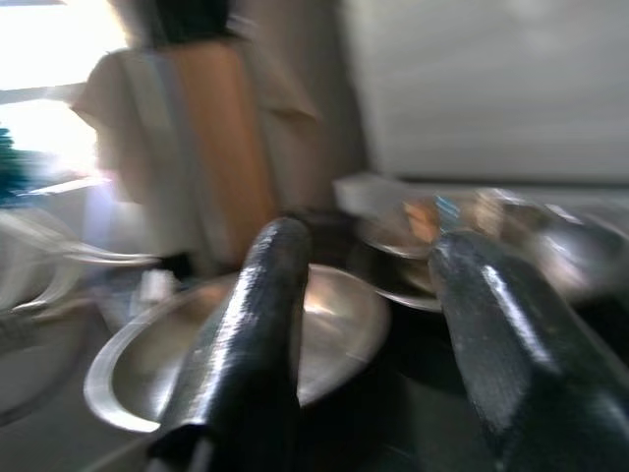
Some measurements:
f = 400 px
which is nearer, the spot at (12, 305) or the spot at (111, 287)
the spot at (12, 305)
What is the depth separation between the spot at (278, 282) and the spot at (111, 296), the farther of the two? Roughly is fine.
385 mm
What's the straight distance from the spot at (12, 305) over to the spot at (111, 296)? Roughly is fine.
111 mm
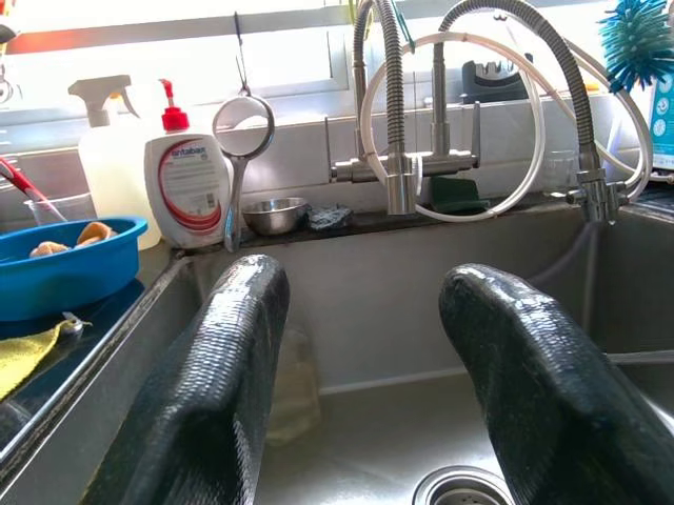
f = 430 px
which is nearer, the spot at (32, 274) or the spot at (274, 355)
the spot at (274, 355)
What is the depth separation between the spot at (56, 346) and the spot at (91, 28), the farther of the two? Roughly is fine.
211 mm
What's the straight distance from the spot at (274, 355) over to the spot at (116, 64)? Roughly is fine.
565 mm
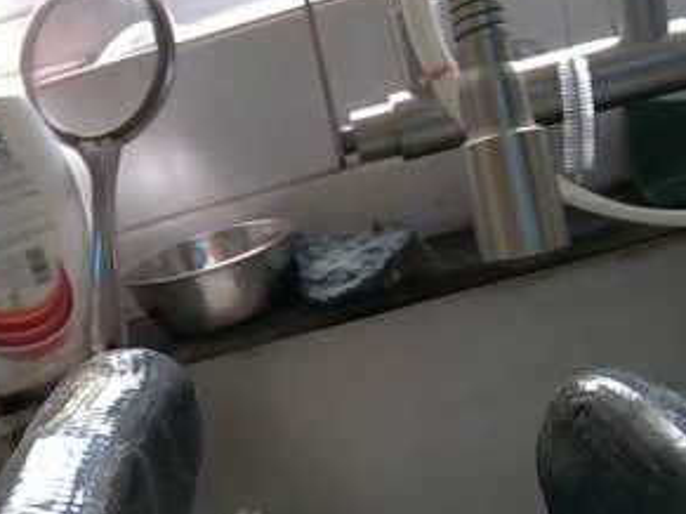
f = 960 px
What's the straight distance from the spot at (449, 69) over to the spot at (215, 152)? Roughly is fine.
124 mm
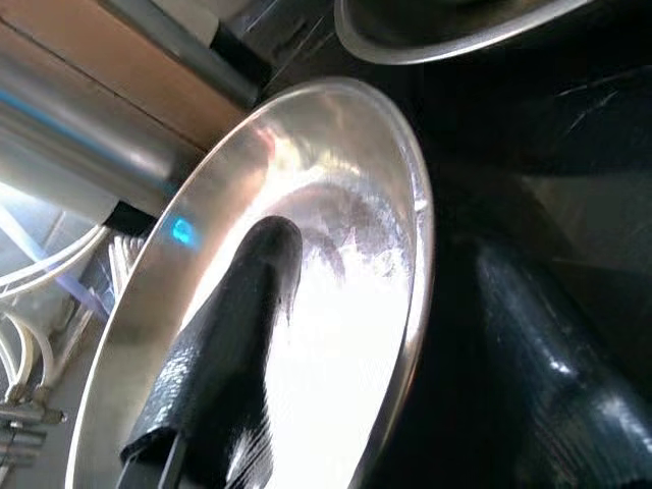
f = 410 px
What's the straight distance from the spot at (281, 183) over to the spot at (618, 208)? Roughly is fine.
127 mm
